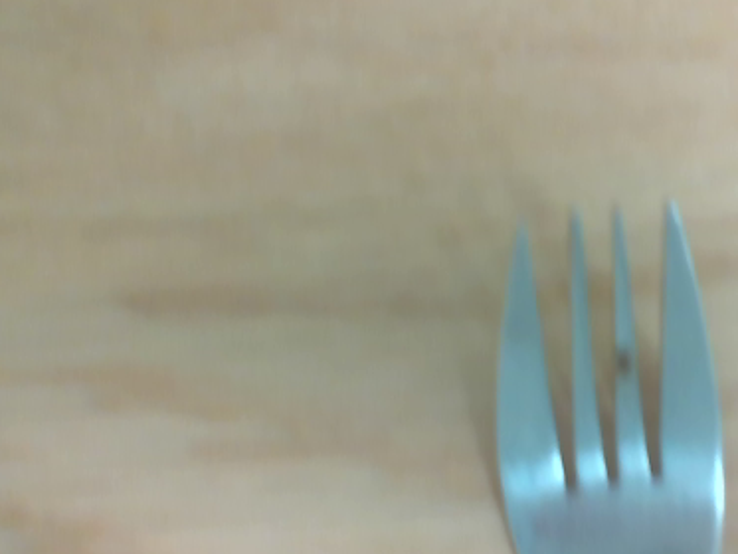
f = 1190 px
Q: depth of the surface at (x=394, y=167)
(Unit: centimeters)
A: 17.9 centimetres.
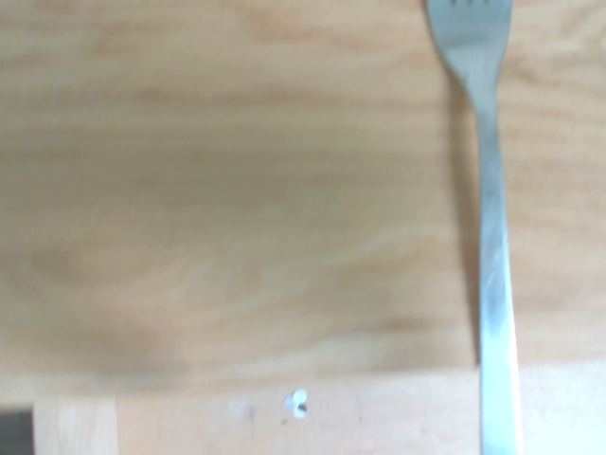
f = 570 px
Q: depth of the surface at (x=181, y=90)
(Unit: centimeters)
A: 19.6 centimetres.
